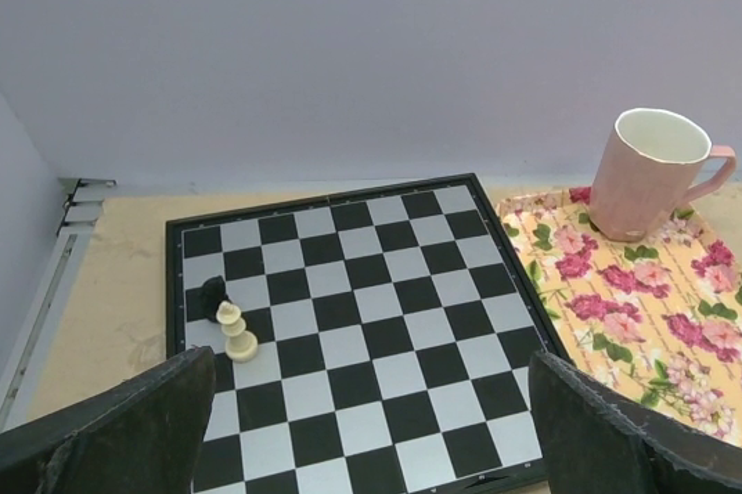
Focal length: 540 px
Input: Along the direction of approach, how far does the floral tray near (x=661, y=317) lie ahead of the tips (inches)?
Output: approximately 8.4 inches
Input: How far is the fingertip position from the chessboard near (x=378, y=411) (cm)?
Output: approximately 27.0 centimetres
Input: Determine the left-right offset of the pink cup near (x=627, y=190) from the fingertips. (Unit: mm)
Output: right: 217 millimetres
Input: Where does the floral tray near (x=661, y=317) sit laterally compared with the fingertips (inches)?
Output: right: 9.7 inches
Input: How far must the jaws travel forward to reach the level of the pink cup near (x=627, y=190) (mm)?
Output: approximately 300 millimetres
